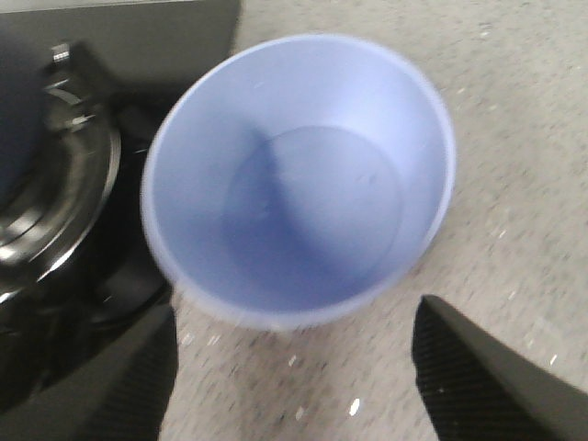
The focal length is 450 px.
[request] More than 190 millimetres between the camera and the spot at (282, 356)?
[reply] Yes
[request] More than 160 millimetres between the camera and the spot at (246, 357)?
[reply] Yes
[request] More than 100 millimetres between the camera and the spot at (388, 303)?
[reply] Yes
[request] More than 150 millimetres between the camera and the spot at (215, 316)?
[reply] Yes
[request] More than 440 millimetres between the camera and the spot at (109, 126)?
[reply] No
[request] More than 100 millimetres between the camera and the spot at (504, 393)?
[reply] No
